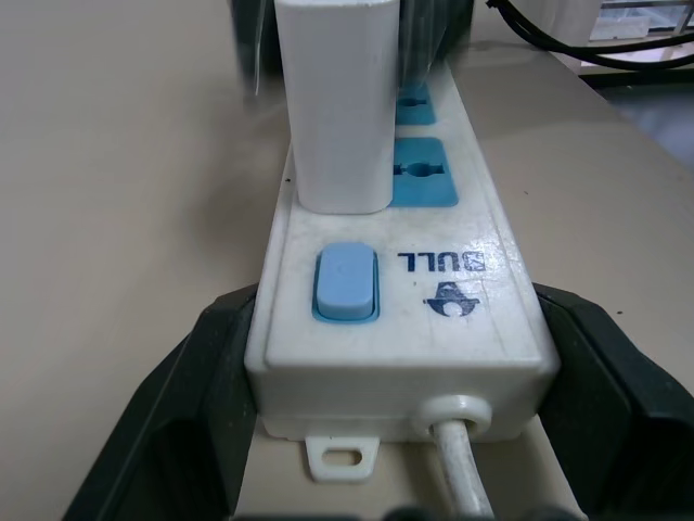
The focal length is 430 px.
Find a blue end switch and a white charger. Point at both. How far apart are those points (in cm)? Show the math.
Blue end switch: pixel (347, 281), depth ≈ 8.4 cm
White charger: pixel (342, 103), depth ≈ 8.3 cm
Difference in the image plane ≈ 3.5 cm
Depth difference = 8.4 - 8.3 = 0.1 cm
Total distance = √(difference in the image plane² + depth difference²) = √(3.5² + 0.1²) = 3.5 cm
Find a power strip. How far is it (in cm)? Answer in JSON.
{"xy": [478, 305], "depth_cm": 8.3}
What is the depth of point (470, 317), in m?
0.081
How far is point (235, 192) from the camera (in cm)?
16.1
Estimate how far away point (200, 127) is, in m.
0.198
